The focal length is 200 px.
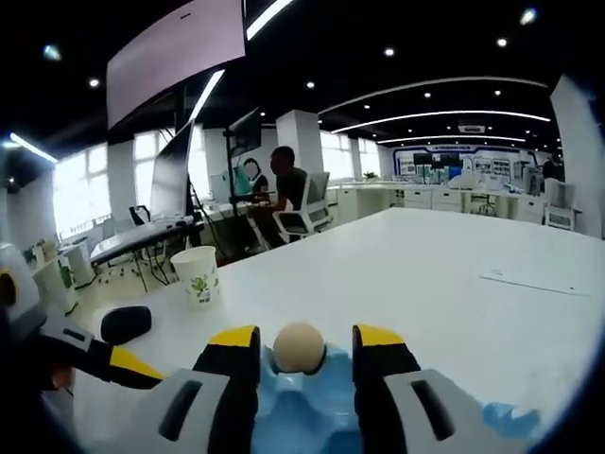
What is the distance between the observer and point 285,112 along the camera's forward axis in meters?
4.059

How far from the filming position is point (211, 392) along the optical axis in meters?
0.044

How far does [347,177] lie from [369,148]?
1175 mm

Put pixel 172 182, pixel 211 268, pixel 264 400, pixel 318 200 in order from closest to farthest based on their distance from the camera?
1. pixel 264 400
2. pixel 211 268
3. pixel 172 182
4. pixel 318 200

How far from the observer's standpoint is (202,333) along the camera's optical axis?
0.208m

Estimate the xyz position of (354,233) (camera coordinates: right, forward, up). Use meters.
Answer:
(0.146, 0.582, 0.005)

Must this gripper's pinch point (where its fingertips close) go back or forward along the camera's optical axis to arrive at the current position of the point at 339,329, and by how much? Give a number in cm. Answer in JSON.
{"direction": "forward", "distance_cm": 7.9}

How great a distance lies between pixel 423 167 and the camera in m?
4.606

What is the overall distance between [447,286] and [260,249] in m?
1.956

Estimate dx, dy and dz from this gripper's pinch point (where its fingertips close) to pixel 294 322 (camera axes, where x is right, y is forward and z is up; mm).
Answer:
(-25, 102, -52)

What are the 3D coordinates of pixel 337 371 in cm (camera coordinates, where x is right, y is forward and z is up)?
(2.4, 12.2, -10.1)

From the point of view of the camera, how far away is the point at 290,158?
67.31 inches

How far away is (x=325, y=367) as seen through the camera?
12.6 cm

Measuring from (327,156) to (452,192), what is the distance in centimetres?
428.0

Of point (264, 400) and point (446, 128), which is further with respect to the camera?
point (446, 128)

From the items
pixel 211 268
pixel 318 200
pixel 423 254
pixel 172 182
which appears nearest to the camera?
pixel 211 268

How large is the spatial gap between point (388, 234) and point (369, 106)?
4.820 m

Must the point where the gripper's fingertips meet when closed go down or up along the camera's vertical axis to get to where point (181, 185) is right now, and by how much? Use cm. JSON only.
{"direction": "up", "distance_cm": 17.0}

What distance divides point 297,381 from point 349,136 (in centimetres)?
661.0

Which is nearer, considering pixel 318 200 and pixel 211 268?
pixel 211 268

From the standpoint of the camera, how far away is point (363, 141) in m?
5.477

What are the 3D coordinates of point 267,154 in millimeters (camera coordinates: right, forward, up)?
(-995, 4805, 2068)

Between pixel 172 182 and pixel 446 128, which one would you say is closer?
pixel 172 182

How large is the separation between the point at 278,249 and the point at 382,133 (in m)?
6.353

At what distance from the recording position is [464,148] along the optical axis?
4515 millimetres

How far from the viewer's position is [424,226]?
1.838ft

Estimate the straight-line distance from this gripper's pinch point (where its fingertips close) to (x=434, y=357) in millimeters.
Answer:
128
